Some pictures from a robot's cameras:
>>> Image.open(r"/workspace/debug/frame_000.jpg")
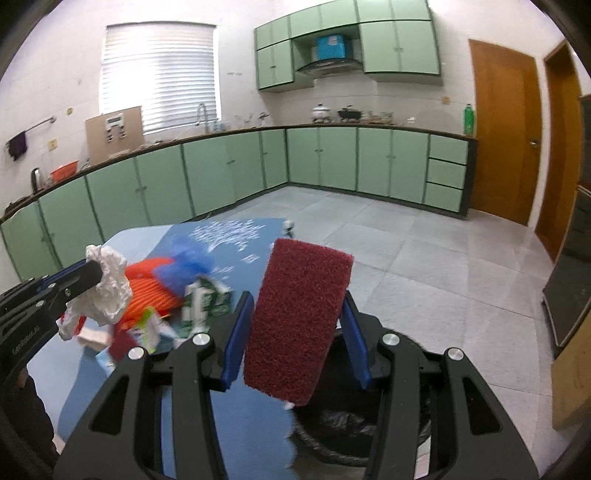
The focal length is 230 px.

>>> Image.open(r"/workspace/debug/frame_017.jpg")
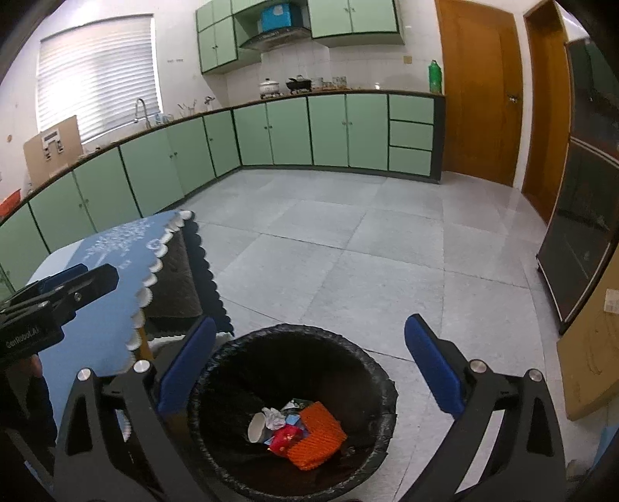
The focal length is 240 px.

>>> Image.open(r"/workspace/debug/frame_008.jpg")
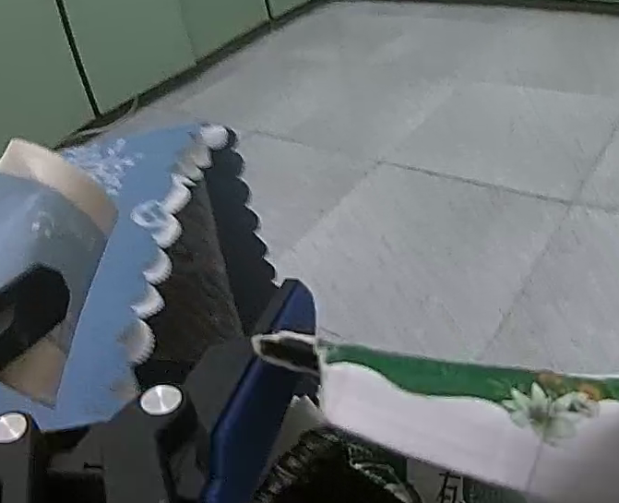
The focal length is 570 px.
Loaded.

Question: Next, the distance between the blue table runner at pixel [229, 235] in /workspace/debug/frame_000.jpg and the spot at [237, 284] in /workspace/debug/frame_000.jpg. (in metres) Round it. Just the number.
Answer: 0.2

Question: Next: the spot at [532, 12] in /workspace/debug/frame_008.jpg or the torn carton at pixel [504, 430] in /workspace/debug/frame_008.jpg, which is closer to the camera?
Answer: torn carton at pixel [504, 430] in /workspace/debug/frame_008.jpg

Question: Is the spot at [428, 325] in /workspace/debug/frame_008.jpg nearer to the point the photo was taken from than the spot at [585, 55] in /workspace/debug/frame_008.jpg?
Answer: yes

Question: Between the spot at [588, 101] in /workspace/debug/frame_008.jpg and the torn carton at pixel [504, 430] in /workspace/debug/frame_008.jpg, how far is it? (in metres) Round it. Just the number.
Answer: 1.5

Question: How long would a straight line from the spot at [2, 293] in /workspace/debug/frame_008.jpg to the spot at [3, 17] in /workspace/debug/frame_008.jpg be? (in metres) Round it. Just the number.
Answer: 1.9

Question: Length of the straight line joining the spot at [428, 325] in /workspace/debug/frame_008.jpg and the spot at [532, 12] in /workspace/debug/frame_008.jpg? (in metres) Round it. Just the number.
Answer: 1.6

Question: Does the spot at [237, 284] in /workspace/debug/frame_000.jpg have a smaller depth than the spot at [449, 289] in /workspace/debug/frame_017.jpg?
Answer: yes

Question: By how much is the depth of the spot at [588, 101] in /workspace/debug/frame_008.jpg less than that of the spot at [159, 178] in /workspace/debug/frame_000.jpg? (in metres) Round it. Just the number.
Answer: 0.2

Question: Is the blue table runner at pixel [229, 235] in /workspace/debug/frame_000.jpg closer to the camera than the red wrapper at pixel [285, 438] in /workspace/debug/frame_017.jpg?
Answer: no

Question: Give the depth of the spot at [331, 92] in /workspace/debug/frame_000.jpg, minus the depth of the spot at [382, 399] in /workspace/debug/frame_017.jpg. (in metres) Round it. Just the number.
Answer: 2.1

